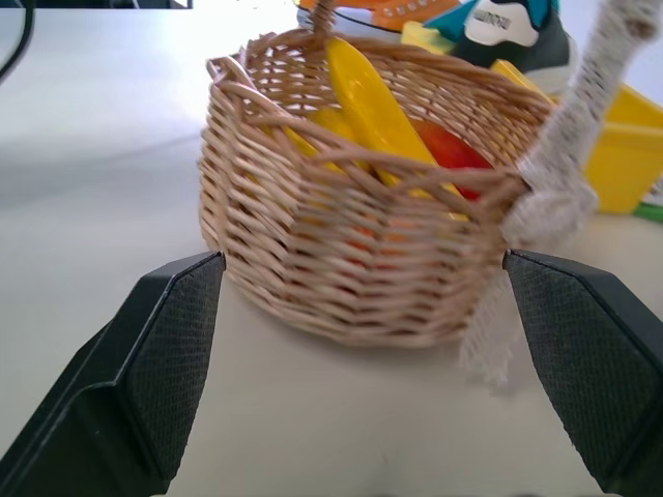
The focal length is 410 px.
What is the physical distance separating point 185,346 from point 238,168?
0.119m

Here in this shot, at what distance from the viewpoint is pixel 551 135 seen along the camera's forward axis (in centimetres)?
14.4

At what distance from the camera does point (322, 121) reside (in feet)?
0.939

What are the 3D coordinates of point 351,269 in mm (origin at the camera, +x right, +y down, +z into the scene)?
(11, 9, 175)

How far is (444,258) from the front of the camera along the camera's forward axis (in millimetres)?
166

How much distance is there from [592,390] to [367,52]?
269 millimetres

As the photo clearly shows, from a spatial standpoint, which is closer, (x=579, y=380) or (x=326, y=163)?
(x=579, y=380)

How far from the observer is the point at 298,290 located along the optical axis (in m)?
0.190

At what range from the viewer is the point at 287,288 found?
191 mm

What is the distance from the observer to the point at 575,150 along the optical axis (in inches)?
5.76

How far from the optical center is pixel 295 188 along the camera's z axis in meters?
0.160

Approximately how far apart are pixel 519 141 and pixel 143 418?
0.879ft

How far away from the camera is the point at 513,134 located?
0.267 meters

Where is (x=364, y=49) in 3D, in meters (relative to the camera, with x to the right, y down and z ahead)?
(0.026, -0.138, 0.282)

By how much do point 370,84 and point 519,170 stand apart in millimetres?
126

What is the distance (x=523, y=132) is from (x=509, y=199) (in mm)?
137

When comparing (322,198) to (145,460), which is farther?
(322,198)

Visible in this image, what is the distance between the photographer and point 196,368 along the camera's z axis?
8.0cm

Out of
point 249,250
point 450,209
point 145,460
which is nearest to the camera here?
point 145,460

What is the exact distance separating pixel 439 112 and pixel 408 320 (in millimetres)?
181

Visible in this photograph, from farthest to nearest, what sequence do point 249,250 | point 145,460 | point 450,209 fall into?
point 249,250 > point 450,209 > point 145,460

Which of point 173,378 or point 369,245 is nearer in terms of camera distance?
point 173,378

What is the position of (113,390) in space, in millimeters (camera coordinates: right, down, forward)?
(-29, 20, 56)
